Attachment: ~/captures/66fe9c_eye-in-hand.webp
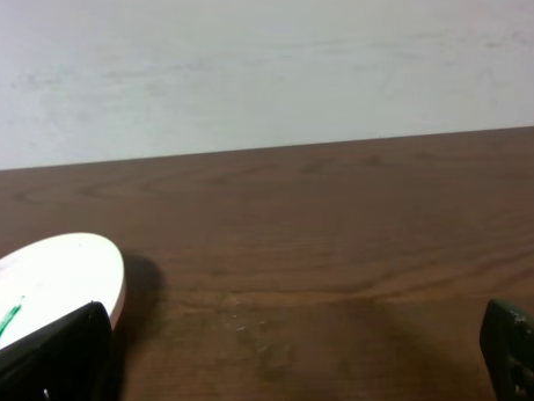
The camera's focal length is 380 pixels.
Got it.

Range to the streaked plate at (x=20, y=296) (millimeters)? 351 millimetres
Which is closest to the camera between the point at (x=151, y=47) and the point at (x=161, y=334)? The point at (x=161, y=334)
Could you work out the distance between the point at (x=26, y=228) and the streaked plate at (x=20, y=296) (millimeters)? 174 millimetres
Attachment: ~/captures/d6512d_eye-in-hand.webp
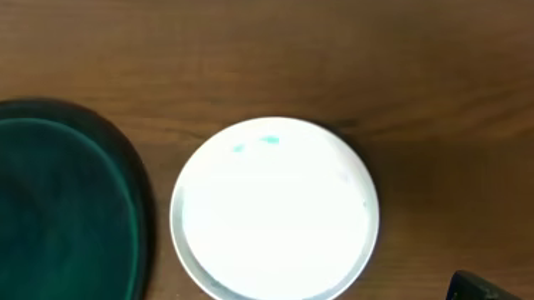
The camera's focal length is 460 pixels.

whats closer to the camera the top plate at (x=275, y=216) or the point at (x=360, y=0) The top plate at (x=275, y=216)
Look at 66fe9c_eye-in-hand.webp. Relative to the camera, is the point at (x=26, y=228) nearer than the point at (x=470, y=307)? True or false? False
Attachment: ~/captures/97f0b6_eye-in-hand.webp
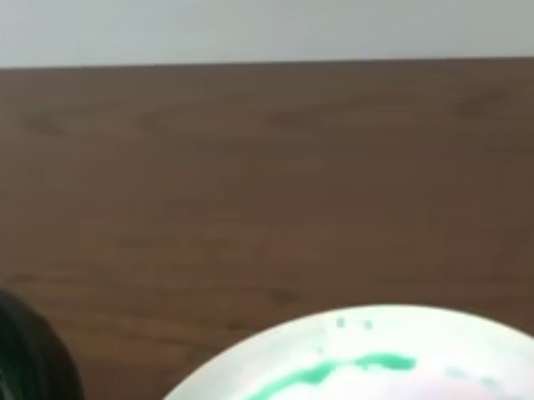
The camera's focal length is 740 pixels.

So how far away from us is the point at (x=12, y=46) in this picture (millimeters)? 682 millimetres
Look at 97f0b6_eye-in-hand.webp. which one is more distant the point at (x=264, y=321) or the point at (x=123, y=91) The point at (x=123, y=91)
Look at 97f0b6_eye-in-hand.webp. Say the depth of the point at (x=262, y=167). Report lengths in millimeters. 489 millimetres
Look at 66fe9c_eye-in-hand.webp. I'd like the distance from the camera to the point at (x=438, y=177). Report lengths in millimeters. 473 millimetres
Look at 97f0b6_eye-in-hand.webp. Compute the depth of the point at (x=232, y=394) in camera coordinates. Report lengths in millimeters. 307 millimetres
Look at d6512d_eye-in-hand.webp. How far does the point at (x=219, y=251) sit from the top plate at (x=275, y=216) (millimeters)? 61 millimetres
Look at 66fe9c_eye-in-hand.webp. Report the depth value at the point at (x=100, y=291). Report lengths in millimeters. 326 millimetres
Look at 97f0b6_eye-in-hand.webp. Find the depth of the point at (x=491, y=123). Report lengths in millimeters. 495 millimetres
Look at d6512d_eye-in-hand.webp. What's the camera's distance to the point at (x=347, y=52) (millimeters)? 514 millimetres
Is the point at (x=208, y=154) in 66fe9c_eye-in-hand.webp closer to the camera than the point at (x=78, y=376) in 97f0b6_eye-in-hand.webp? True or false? False
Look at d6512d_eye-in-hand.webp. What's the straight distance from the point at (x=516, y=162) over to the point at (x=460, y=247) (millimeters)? 97 millimetres
